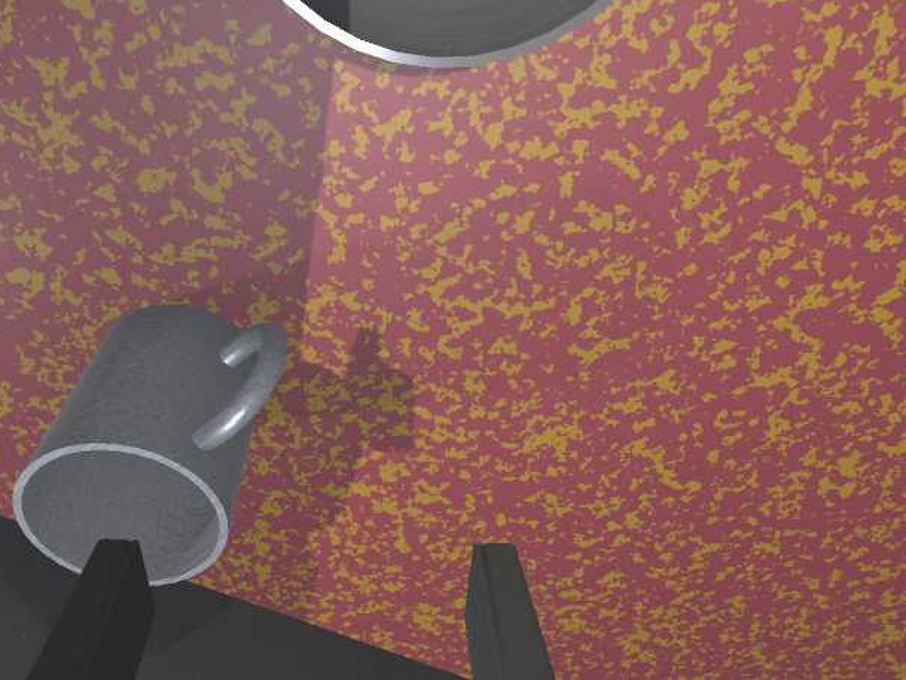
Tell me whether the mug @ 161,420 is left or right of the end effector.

left

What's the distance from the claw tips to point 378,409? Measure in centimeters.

20.6

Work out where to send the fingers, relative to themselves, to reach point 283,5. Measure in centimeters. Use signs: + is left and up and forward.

2.0, 7.2, 16.8

